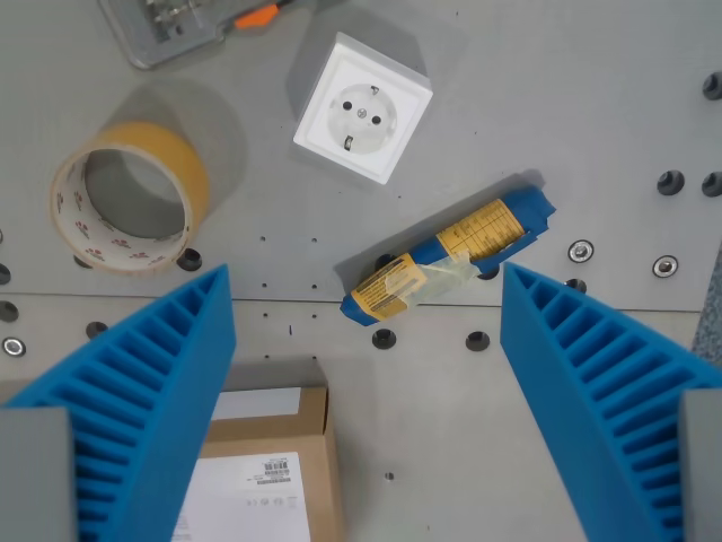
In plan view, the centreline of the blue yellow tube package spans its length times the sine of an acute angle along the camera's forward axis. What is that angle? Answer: 30 degrees.
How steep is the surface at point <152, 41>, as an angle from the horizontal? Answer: 14 degrees.
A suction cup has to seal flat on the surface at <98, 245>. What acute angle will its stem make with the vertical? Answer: 88 degrees.
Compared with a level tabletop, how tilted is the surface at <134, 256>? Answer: 90 degrees.
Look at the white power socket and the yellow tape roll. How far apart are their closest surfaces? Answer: 7.0 centimetres.
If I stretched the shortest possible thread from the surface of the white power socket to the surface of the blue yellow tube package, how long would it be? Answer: 6.1 centimetres.
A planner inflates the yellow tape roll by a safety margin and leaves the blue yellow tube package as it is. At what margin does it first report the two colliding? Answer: 10.7 centimetres.
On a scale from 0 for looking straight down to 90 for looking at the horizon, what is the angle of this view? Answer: 26 degrees.
